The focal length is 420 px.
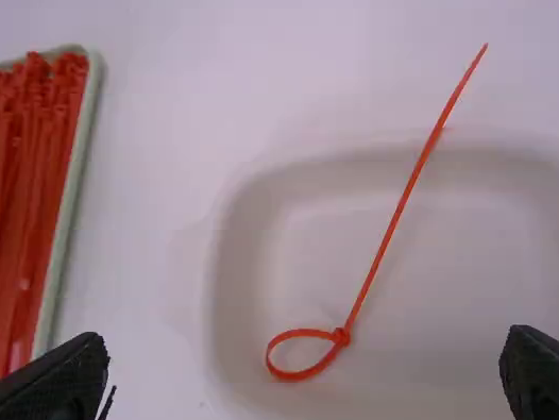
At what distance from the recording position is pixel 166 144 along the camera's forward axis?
12.33 inches

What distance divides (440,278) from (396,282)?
0.89 inches

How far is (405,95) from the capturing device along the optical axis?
0.827 ft

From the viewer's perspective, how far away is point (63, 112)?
34.4cm

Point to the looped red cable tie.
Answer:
(386, 239)

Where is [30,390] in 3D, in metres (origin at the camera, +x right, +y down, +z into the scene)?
(-0.042, 0.030, 0.073)

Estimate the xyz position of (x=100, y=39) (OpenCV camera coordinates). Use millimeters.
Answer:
(-160, -152, 377)

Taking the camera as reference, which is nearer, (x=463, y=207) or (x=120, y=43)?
(x=463, y=207)

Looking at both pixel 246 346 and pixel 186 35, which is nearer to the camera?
pixel 246 346

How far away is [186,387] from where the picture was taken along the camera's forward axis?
0.835 ft

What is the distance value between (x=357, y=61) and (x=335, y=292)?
0.152 m

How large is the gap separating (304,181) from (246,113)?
86 millimetres

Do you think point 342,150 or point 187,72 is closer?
point 342,150

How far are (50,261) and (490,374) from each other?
29.0 cm

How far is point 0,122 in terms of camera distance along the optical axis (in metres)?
0.365

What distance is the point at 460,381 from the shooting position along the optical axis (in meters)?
0.198

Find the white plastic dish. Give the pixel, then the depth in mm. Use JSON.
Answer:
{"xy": [515, 249], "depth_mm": 203}

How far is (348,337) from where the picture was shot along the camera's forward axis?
22.2 cm

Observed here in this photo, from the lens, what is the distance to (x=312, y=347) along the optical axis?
22.9cm
